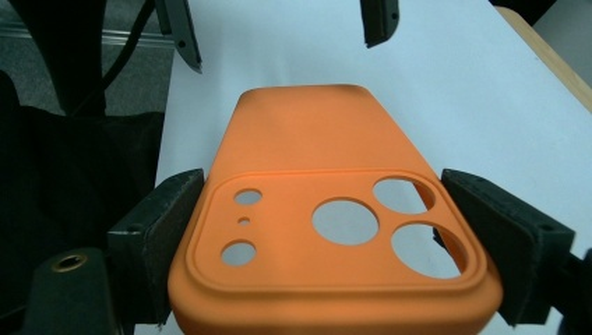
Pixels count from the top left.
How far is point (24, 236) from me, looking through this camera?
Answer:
19.6 cm
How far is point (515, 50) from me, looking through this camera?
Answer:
44.4 cm
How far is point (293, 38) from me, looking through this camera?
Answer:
35.3 cm
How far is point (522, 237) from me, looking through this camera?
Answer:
6.3 cm
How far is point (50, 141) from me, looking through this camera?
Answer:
26.8 cm
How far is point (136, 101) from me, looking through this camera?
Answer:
108.6 cm
